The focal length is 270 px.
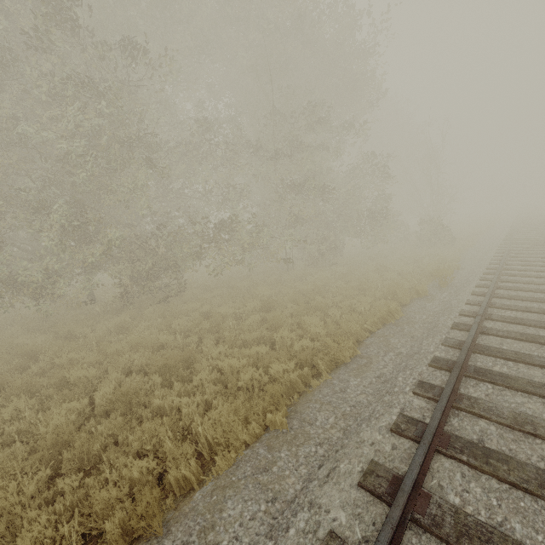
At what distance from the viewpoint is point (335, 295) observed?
1143 cm

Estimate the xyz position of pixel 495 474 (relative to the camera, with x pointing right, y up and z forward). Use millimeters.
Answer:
(2496, -2267, 3055)

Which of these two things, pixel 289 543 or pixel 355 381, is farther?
pixel 355 381

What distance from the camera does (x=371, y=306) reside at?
980cm

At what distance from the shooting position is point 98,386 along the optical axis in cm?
624

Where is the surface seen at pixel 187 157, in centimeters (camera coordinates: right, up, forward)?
(-404, 550, 1298)

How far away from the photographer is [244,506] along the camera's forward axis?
10.4ft

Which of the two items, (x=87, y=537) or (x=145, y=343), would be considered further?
(x=145, y=343)

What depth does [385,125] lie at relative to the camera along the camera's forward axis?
109ft

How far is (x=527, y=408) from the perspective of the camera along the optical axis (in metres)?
4.01

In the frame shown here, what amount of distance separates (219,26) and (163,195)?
8.74 metres

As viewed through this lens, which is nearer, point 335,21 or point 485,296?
point 485,296

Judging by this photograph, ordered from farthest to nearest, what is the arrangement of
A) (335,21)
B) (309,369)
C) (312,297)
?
(335,21), (312,297), (309,369)

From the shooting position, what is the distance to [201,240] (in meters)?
13.0

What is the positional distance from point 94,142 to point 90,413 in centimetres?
914

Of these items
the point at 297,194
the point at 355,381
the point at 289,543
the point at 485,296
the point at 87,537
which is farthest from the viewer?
the point at 297,194

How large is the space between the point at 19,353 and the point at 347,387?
9.15 m

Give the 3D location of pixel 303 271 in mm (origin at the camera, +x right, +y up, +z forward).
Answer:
(1710, 70, 14992)

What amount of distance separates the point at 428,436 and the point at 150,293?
40.2 feet

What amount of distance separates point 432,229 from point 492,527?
19921mm

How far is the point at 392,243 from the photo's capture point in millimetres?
22391

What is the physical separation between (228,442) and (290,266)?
13284mm

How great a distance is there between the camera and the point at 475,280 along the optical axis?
400 inches
